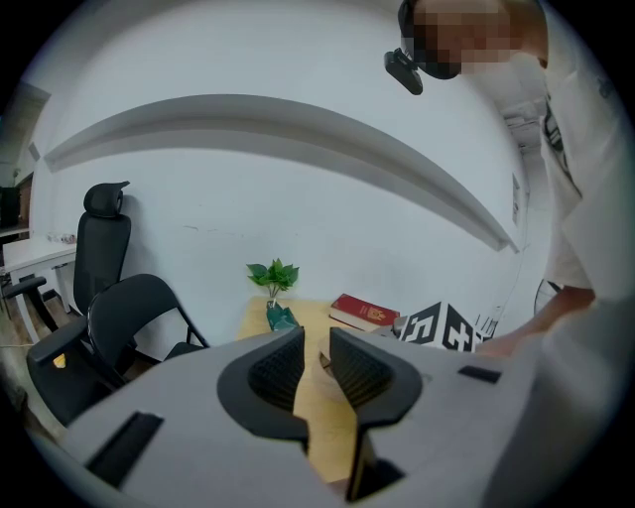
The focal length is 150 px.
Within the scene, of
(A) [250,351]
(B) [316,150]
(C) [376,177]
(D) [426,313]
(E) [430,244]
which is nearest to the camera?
(A) [250,351]

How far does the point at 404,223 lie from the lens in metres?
0.729

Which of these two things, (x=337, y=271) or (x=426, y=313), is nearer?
(x=426, y=313)

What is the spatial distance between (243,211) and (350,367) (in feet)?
2.088

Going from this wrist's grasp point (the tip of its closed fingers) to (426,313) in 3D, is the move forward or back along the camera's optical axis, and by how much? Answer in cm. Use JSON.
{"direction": "forward", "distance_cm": 3.5}

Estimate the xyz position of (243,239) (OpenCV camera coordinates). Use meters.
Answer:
(-0.313, -0.057, 0.589)

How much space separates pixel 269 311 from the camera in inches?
16.31

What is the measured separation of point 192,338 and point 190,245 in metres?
0.514

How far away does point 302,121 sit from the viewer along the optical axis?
48.9cm

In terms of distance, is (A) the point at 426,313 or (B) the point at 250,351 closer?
(B) the point at 250,351

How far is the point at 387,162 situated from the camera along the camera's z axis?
649 millimetres

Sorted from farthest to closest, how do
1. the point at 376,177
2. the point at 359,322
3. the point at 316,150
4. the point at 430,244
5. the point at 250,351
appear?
the point at 430,244 > the point at 376,177 > the point at 316,150 > the point at 359,322 > the point at 250,351

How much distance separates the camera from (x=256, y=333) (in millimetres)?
406

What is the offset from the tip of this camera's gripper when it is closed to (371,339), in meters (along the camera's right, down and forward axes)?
(0.027, 0.004, -0.023)

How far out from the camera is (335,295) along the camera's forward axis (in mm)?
719

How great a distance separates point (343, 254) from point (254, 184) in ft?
1.633

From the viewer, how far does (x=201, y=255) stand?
0.560 meters

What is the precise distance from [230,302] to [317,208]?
585mm

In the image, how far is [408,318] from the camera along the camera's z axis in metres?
0.173

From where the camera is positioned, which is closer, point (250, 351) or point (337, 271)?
point (250, 351)

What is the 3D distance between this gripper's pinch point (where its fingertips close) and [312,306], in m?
0.566

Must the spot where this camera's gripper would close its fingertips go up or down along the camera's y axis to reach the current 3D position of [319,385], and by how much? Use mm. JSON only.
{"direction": "down", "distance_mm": 248}

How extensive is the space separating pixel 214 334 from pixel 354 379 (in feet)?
2.831

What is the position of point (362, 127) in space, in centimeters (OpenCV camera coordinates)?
(17.1, -48.4, 46.2)

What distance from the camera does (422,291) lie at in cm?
85.1

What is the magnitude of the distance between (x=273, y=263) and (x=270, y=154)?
46.1 cm

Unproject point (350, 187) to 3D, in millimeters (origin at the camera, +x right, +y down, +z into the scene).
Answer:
(148, -301, 638)
